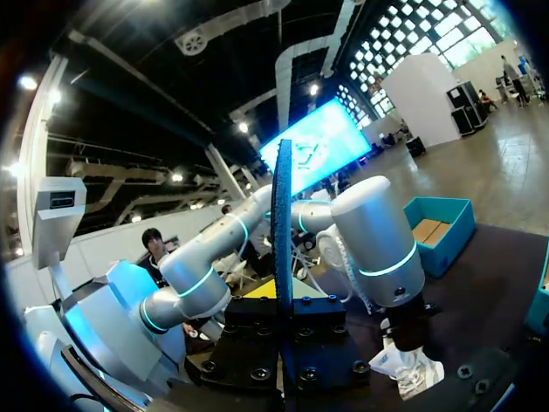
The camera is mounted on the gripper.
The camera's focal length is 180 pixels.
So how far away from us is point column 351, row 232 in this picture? 0.22m.
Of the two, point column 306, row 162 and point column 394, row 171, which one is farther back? Point column 394, row 171.
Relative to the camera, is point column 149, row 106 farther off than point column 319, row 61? No.
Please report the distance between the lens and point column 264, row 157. 1.96m.
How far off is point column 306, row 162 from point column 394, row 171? 3.92m.
